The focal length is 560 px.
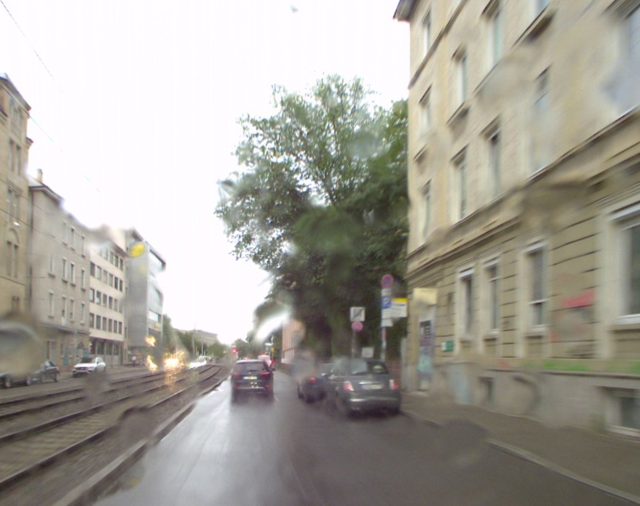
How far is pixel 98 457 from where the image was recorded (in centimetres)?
773

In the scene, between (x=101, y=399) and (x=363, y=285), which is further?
(x=363, y=285)

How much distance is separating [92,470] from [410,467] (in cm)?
437

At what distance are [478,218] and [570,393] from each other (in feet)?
21.3

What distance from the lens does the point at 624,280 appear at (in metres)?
10.6

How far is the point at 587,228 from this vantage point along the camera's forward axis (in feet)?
37.4

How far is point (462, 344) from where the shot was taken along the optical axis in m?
17.2

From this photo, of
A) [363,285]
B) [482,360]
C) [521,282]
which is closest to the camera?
[521,282]

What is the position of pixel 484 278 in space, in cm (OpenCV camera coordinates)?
(426, 77, 1596)

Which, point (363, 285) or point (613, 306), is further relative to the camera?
point (363, 285)

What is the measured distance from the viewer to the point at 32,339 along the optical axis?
1595 inches

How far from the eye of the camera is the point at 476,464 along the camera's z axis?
303 inches

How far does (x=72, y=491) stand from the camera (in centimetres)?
543

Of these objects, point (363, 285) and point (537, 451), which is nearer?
point (537, 451)

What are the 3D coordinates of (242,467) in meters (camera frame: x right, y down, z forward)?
(-1.08, 2.90, 7.27)

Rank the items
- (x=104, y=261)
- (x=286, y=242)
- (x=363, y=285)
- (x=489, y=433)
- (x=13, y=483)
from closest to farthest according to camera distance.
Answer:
(x=13, y=483)
(x=489, y=433)
(x=363, y=285)
(x=286, y=242)
(x=104, y=261)

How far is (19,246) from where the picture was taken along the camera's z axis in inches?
1485

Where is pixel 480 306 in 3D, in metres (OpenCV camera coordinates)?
(4.20, 1.52, 15.92)

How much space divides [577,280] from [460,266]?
19.9 feet

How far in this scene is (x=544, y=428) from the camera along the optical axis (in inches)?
417

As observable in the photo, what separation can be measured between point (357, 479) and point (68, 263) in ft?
158

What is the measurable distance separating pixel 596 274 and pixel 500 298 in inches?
152

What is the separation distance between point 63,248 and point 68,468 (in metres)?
45.5
